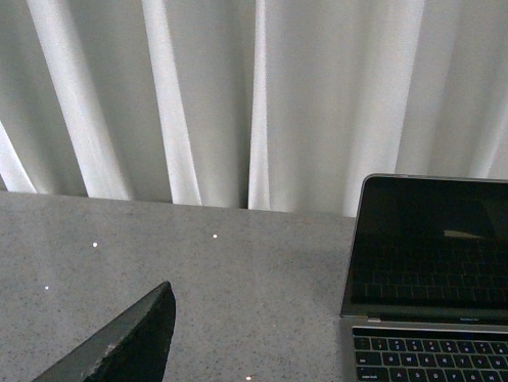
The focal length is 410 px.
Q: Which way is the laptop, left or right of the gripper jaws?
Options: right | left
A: right
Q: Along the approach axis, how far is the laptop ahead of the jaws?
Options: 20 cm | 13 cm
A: 20 cm
